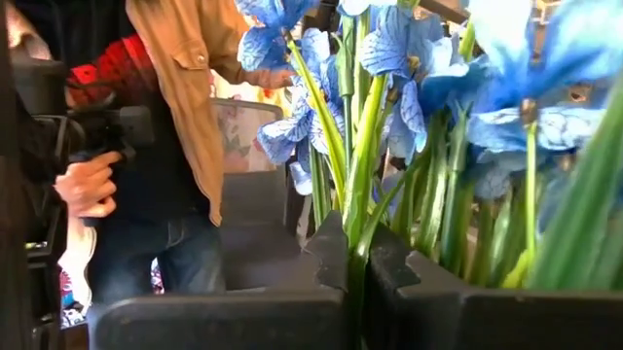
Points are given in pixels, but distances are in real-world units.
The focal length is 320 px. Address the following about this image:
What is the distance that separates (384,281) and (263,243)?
4.223 feet

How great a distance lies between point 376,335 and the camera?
0.07m

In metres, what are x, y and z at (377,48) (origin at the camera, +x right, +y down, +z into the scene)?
(0.021, -0.041, 0.102)

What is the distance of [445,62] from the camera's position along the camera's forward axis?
0.353ft

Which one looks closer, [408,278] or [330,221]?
[408,278]

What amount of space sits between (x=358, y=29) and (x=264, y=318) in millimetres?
99

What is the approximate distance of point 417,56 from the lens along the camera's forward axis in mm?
106

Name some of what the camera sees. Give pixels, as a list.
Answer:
- blue flowers [393, 146]

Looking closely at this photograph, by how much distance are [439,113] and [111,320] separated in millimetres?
109

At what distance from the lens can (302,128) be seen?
12.5cm

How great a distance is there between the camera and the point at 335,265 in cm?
6.7

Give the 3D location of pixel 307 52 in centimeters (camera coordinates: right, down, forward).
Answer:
(-0.2, -4.7, 12.3)

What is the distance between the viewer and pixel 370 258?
0.242ft

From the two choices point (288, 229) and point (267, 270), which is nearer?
point (267, 270)

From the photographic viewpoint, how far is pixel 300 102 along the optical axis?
0.12 m

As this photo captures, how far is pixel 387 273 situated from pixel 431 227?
2.06 inches

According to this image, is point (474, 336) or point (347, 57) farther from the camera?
point (347, 57)

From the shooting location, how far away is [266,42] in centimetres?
12.3
